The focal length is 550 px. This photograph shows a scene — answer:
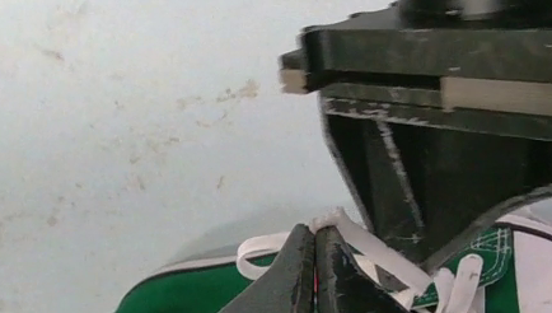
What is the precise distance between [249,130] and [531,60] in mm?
227

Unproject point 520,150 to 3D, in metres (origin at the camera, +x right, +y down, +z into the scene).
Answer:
(0.061, -0.001, 0.133)

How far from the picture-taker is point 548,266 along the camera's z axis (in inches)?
9.97

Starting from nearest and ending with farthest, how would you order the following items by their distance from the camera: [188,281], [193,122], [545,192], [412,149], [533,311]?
[545,192] < [412,149] < [533,311] < [188,281] < [193,122]

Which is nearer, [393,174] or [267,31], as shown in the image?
[393,174]

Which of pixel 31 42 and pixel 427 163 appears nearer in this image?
pixel 427 163

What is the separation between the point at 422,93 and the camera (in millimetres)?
133

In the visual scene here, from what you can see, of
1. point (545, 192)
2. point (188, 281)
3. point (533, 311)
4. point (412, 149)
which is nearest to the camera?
point (545, 192)

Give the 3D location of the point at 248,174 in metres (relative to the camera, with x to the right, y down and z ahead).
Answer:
(-0.015, 0.011, 0.318)

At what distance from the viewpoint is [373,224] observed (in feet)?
0.620

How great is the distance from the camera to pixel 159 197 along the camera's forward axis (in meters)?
0.323

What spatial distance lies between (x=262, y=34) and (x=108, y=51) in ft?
0.308

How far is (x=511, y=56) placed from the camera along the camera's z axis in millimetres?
105

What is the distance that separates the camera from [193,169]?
0.322 metres

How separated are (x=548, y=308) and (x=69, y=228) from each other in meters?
0.263

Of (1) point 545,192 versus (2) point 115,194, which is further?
(2) point 115,194

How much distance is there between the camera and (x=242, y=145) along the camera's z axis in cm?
32.1

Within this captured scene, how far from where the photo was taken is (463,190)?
0.506 feet

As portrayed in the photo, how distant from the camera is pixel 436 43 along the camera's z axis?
11.6 cm

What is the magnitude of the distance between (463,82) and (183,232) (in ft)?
0.756

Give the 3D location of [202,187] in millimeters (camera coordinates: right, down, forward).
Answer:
(-42, 18, 320)

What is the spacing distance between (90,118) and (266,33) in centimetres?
11.6
